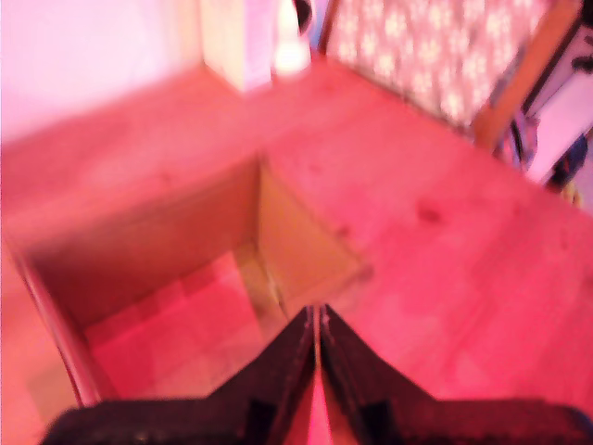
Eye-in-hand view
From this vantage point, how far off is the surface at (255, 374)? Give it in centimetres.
About 8.7 cm
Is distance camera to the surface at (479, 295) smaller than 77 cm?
Yes
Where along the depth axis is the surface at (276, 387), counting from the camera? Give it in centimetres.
About 8.1 cm
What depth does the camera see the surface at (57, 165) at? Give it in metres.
About 0.504 m
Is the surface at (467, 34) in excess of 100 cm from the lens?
No
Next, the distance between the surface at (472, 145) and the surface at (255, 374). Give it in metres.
About 0.568 m
